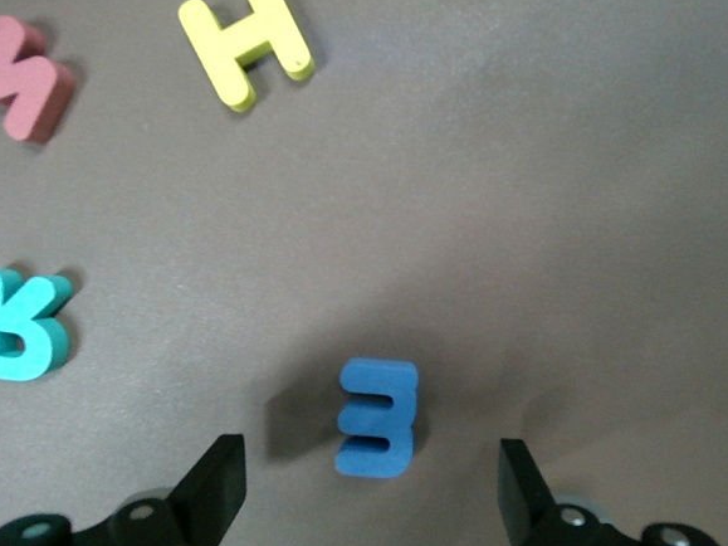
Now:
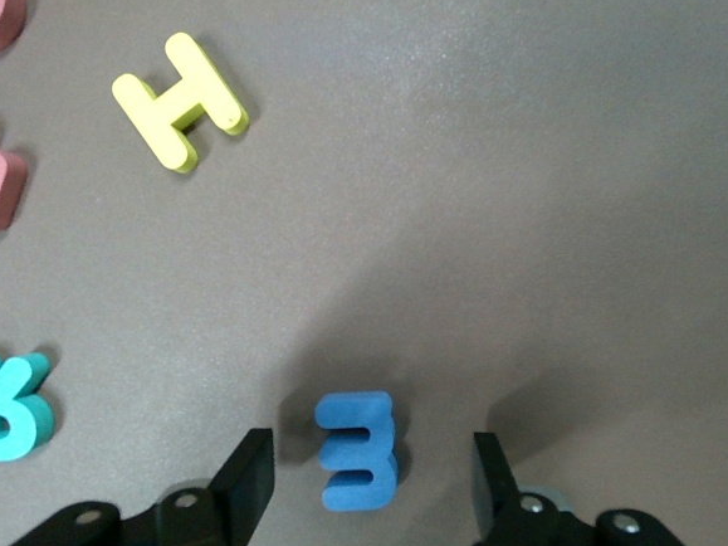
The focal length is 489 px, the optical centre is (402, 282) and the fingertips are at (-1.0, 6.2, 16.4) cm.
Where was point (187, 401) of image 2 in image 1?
[209, 347]
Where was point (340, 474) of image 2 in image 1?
[356, 439]
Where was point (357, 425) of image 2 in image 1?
[381, 393]
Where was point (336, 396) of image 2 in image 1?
[363, 361]
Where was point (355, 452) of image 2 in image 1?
[375, 420]
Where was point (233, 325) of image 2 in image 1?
[267, 275]
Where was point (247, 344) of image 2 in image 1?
[279, 296]
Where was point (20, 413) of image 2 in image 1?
[37, 334]
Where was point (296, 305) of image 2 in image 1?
[334, 263]
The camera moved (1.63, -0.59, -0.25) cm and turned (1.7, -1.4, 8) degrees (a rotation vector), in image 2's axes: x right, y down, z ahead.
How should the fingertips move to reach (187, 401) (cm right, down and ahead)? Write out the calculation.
Same point in image 1: (209, 347)
Lens distortion: small
With the camera's turn undone = (209, 347) rotated by (-1.7, 1.4, -8) degrees = (234, 386)
Disparity in x = 234 − 187 = 47 px
Pixels from centre = 234 − 402 = -168 px
Depth = (focal length × move right − pixels from centre × move ahead) / disparity = (489 × 1.63 − (-168) × (-0.25)) / 47 = (797.07 − 42) / 47 = 755.07 / 47 = 16.1 cm
Right of the camera = (x − centre x) × depth / focal length = (187 − 402) × 16.1 / 489 = -7.1 cm
Down from the camera = (y − centre y) × depth / focal length = (401 − 282) × 16.1 / 489 = 3.9 cm
Offset = (right, down, depth) − fingertips = (-7.1, 3.9, 16.1) − (-1.0, 6.2, 16.4) = (-6.1, -2.3, -0.3) cm
If I closed now, would that point be between the fingertips? no
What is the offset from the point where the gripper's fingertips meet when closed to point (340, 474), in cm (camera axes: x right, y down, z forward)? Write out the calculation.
Same point in image 1: (356, 439)
Lens distortion: small
With the camera's turn undone = (356, 439) rotated by (-1.7, 1.4, -8) degrees = (391, 459)
Disparity in x = 391 − 340 = 51 px
Pixels from centre = 391 − 402 = -11 px
Depth = (focal length × move right − pixels from centre × move ahead) / disparity = (489 × 1.63 − (-11) × (-0.25)) / 51 = (797.07 − 2.75) / 51 = 794.32 / 51 = 15.6 cm
Right of the camera = (x − centre x) × depth / focal length = (340 − 402) × 15.6 / 489 = -2.0 cm
Down from the camera = (y − centre y) × depth / focal length = (474 − 282) × 15.6 / 489 = 6.1 cm
Offset = (right, down, depth) − fingertips = (-2.0, 6.1, 15.6) − (-1.0, 6.2, 16.4) = (-1.0, -0.1, -0.8) cm
If I closed now, would that point be between the fingertips? yes
